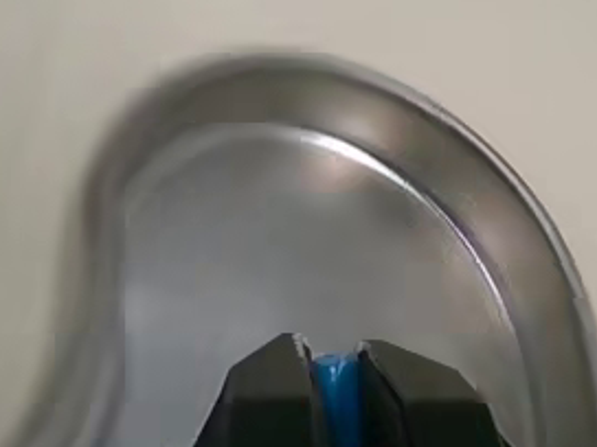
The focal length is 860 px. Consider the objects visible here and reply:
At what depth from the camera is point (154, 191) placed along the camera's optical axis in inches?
7.24

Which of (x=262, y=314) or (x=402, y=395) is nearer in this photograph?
(x=402, y=395)

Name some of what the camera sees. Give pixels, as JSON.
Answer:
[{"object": "held blue-white capsule", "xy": [332, 388]}]

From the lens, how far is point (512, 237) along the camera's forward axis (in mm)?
205

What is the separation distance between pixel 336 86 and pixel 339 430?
0.413 feet

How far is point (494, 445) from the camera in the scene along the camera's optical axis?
0.235ft

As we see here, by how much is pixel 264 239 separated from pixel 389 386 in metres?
0.114

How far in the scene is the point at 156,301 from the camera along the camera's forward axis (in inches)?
6.76

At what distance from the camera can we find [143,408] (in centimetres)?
15.7

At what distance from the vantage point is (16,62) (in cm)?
19.5

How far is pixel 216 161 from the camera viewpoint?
195 mm

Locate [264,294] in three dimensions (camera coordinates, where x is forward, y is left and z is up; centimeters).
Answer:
(18.6, 0.8, -1.6)

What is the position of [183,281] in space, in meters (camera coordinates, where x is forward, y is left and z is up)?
(0.177, 0.024, -0.012)

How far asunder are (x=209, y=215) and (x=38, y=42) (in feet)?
0.192

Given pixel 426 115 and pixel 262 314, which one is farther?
pixel 426 115

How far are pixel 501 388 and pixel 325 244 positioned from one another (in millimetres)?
52

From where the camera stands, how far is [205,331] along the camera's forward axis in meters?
0.174
